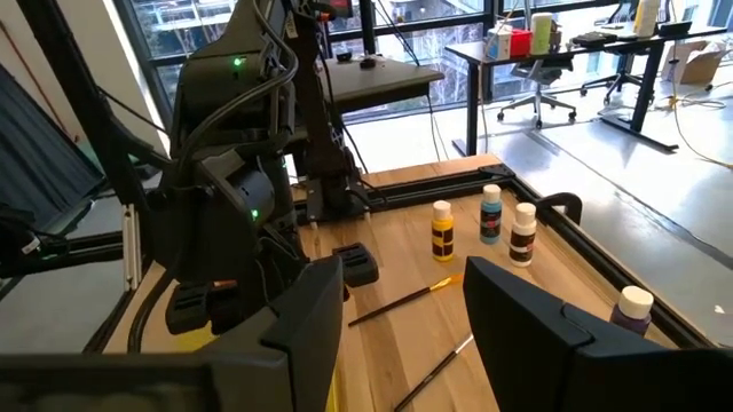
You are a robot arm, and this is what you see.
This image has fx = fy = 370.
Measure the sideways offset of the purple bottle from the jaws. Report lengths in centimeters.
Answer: 25.3 cm right
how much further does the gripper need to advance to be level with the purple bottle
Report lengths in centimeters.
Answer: 21.9 cm
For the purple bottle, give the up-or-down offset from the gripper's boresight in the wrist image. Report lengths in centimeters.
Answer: 18.3 cm down
